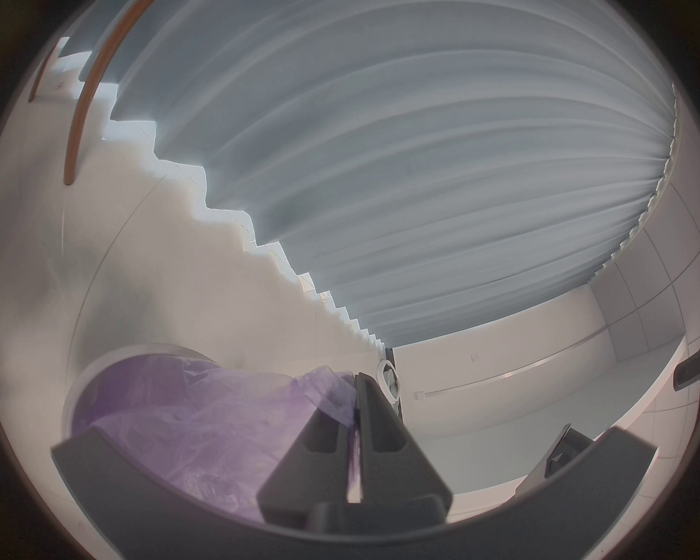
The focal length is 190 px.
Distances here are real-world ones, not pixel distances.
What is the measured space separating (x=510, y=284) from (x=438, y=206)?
2.921ft

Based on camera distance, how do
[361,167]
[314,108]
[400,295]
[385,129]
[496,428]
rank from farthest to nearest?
[496,428] > [400,295] > [361,167] > [385,129] > [314,108]

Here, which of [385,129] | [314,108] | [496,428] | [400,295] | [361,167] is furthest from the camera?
[496,428]

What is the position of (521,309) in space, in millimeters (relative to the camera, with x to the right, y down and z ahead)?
(1638, 273, 1405)

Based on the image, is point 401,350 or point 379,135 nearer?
point 379,135

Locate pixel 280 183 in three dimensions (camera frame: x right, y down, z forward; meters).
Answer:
(-0.192, -0.272, 0.473)

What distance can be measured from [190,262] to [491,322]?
227.7cm

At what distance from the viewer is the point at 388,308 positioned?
109.9 centimetres

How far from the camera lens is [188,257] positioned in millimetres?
407

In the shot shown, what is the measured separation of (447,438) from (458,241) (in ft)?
6.434

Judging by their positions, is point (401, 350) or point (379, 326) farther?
point (401, 350)

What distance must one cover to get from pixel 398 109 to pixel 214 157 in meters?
0.439

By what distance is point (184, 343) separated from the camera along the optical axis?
1.141 ft

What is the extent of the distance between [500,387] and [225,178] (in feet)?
7.992

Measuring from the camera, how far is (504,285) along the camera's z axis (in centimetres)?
97.0

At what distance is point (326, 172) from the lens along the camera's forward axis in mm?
457

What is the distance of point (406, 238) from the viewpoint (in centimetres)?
61.4

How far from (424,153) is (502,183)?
1.052ft

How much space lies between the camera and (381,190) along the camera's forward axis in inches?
18.16

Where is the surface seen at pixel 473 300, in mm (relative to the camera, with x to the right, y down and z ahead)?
(805, 129, 1086)

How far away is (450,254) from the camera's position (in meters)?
0.707

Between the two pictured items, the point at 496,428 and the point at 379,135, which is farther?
the point at 496,428

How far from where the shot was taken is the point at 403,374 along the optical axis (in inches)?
71.68
